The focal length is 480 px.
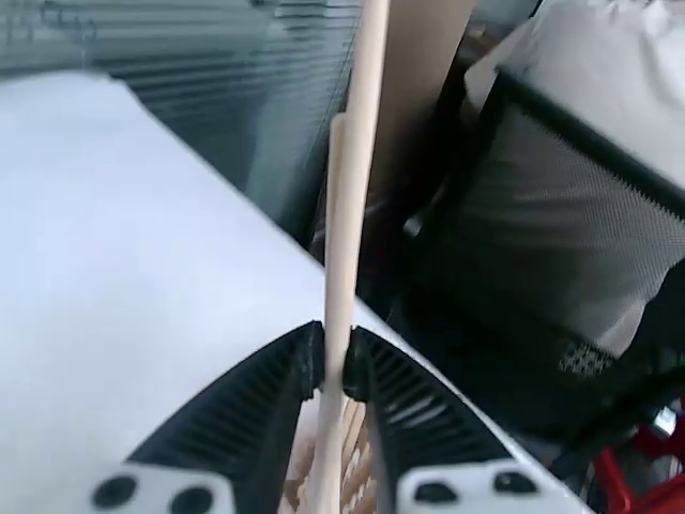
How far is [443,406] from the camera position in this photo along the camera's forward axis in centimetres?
9.8

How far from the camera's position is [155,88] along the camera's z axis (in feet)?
2.636

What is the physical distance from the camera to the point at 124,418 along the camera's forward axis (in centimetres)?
39.0

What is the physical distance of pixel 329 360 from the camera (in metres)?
0.134

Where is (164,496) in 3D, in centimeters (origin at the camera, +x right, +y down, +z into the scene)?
(-2.6, 3.7, 7.3)

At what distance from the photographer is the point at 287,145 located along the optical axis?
44.72 inches

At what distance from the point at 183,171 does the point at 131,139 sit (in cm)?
8.5

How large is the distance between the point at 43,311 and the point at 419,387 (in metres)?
0.429

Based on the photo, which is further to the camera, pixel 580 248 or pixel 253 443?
pixel 580 248

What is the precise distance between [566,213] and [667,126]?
162 millimetres

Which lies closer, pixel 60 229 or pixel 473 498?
pixel 473 498

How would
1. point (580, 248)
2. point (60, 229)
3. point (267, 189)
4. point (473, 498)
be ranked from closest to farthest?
point (473, 498) → point (60, 229) → point (580, 248) → point (267, 189)

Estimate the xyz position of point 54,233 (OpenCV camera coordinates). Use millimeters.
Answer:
(-286, -16, 495)

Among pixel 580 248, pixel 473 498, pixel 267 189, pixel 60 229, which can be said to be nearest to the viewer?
pixel 473 498

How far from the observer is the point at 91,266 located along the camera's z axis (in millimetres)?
484

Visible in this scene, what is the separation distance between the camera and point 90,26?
2.213 ft

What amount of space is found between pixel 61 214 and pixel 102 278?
0.097 meters

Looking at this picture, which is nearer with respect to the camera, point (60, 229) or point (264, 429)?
point (264, 429)

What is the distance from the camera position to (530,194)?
0.726 metres

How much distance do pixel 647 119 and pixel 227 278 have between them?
1.892 feet

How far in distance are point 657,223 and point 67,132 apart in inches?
30.14

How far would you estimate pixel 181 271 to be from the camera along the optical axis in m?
0.520

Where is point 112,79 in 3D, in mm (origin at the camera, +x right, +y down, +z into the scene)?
(-339, -257, 741)
